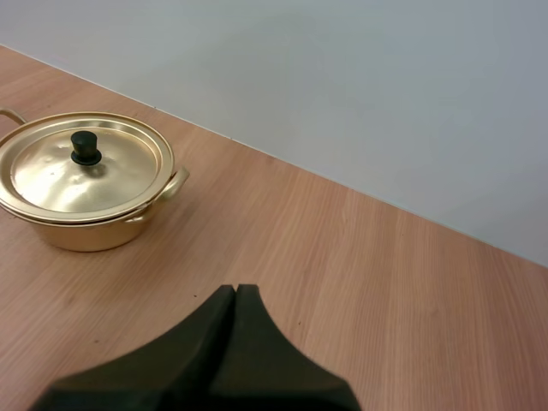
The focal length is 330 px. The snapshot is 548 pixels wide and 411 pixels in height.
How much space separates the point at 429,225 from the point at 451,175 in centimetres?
8.8

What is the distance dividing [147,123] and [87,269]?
26.6cm

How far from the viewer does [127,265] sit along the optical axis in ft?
1.140

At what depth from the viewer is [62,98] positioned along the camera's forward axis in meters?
0.508

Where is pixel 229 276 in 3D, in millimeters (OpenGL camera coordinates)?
(-52, -75, -366)

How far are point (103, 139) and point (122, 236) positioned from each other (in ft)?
0.361

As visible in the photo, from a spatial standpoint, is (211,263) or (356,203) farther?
(356,203)

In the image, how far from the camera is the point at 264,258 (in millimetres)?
394

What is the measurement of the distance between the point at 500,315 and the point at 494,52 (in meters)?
0.314

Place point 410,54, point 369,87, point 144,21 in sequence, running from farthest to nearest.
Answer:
1. point 144,21
2. point 369,87
3. point 410,54

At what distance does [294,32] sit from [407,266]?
32.9 cm

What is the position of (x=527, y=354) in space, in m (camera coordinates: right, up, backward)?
(0.296, -0.171, -0.388)

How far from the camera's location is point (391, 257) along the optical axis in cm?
44.3

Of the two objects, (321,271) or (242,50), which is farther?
(242,50)

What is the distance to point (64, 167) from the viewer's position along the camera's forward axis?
32.1cm

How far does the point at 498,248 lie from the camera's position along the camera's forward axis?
505mm

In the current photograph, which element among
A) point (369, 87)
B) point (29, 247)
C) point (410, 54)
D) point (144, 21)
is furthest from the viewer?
point (144, 21)

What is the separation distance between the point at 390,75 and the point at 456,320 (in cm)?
30.6

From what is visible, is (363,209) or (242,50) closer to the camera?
(242,50)

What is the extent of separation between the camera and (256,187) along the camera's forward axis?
18.66 inches

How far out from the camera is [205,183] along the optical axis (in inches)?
17.96

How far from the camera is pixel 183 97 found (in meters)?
0.516

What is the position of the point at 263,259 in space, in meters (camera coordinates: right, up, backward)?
(-0.015, -0.059, -0.393)
